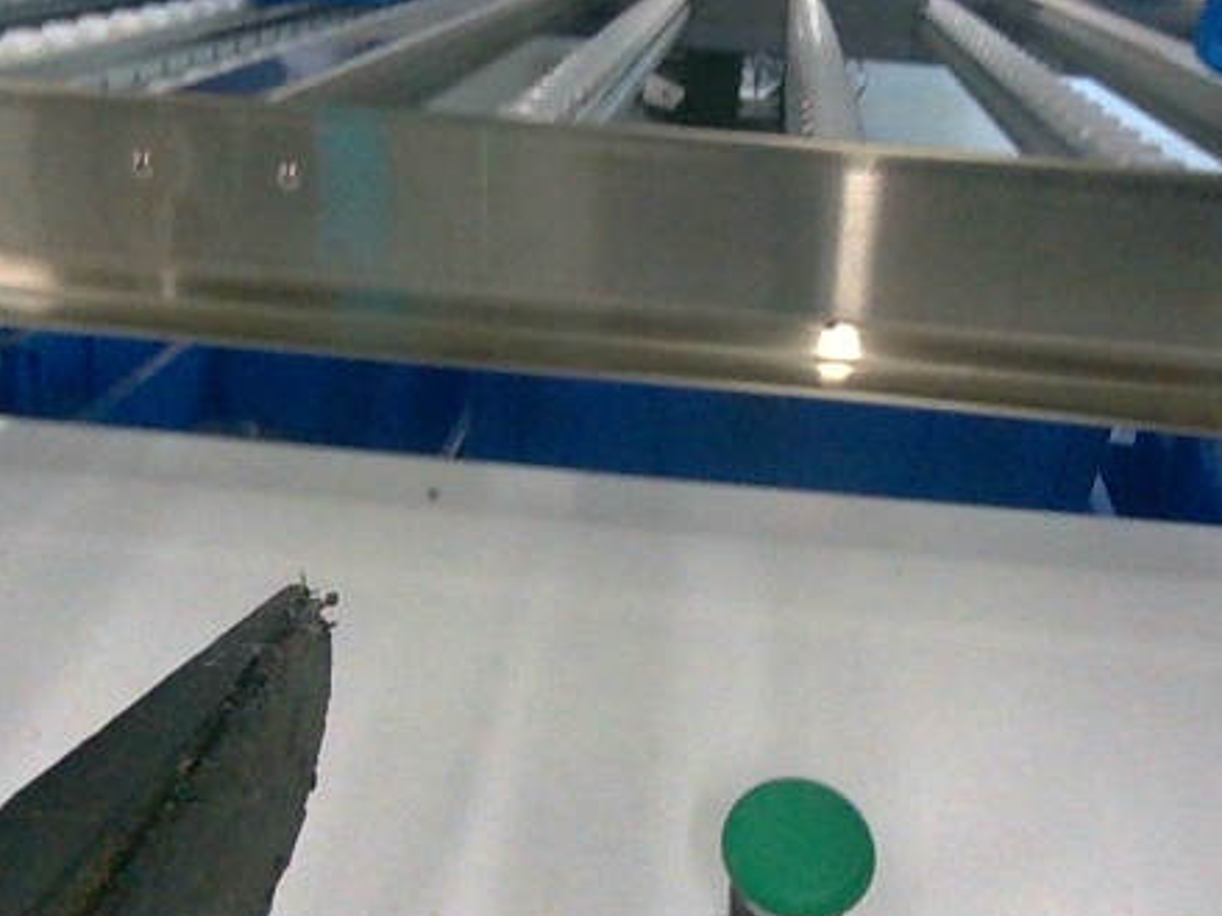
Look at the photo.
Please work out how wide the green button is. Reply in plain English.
For the green button, the width is 1.4 inches.
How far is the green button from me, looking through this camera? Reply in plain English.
Measured from the camera, the green button is 10.5 inches away.
